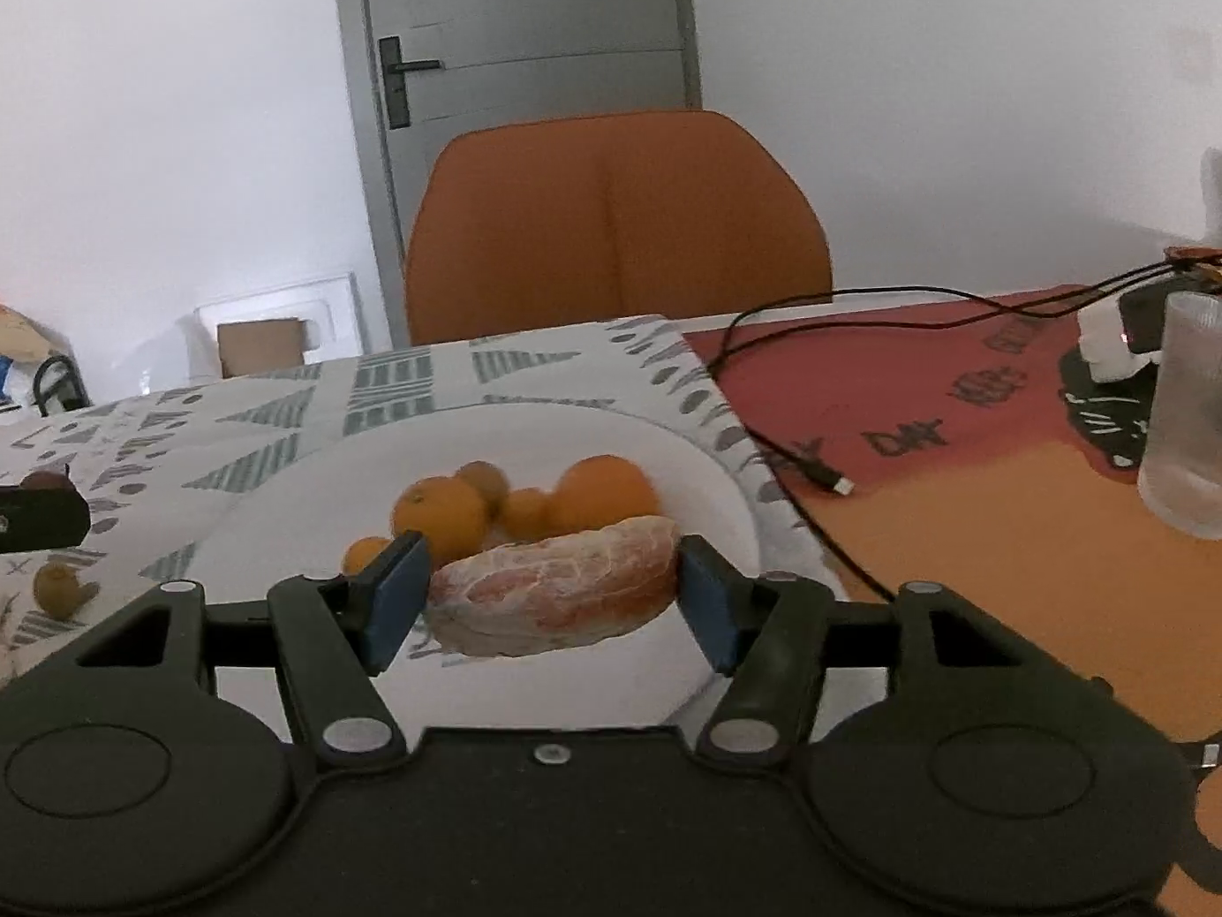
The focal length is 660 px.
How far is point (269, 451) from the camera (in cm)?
36.0
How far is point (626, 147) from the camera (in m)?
0.73
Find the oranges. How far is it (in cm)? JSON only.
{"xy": [446, 516], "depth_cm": 23.9}
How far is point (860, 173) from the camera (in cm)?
96.7
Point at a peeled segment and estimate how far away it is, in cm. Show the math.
Position in the image: (556, 587)
Edge pixels: (544, 539), (568, 648)
Span in the image = sqrt((568 - 544)^2 + (648 - 539)^2) = 112 px
Real span: about 2.2 cm
Distance from the camera = focal length * real span / span in the image = 660 * 2.2 / 112 = 13.0 cm
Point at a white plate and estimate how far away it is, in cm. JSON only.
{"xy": [675, 679], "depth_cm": 15.9}
